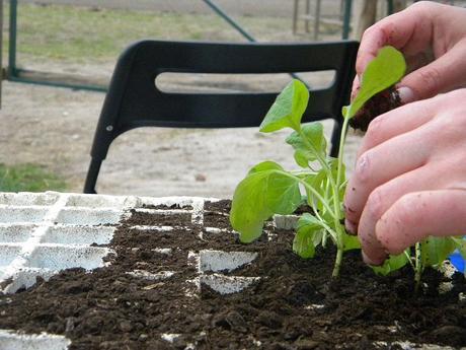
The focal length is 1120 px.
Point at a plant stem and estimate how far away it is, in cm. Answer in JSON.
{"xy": [341, 150], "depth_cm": 54.9}
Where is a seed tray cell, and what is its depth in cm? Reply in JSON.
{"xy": [67, 257], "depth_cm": 56.6}
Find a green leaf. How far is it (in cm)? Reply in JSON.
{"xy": [262, 199], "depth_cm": 55.1}
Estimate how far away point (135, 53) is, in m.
0.83
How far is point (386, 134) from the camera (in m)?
0.48
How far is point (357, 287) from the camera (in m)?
0.55
